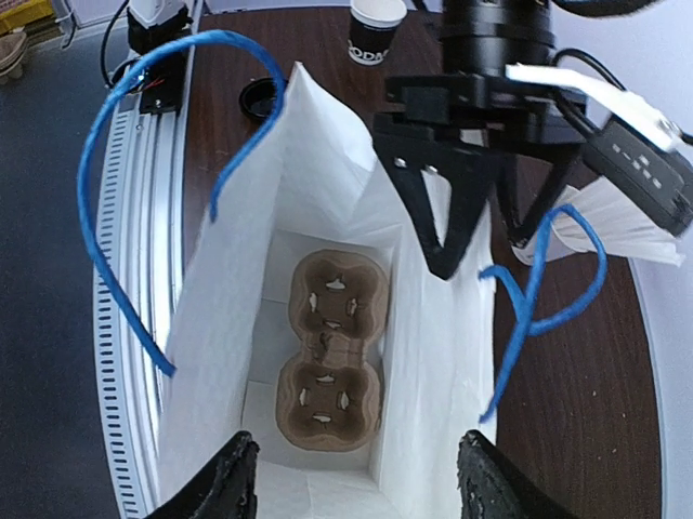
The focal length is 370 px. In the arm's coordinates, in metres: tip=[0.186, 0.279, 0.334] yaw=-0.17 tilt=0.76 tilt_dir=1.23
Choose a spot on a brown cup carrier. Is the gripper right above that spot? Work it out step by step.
Brown cup carrier: pixel (328, 394)
Where the gripper would land: (312, 399)
Offset right in the picture ≈ 0.019 m
Offset up in the picture ≈ 0.006 m
Picture right, in the arm's axes = (cos(yaw), sin(yaw)) = (cos(-0.17), sin(-0.17)) = (0.986, -0.169)
Picture up, in the arm's axes = (-sin(yaw), cos(yaw)) = (0.169, 0.986)
Move = offset right × picture right + offset up × picture up = 0.019 × (0.986, -0.169) + 0.006 × (0.169, 0.986) = (0.020, 0.003) m
Goal = tip + move = (0.186, 0.279) + (0.020, 0.003) = (0.206, 0.282) m
Length of the move = √(0.020² + 0.003²) = 0.02022 m
Lined up (within 0.02 m)? 0.02022 ≥ 0.02, so no
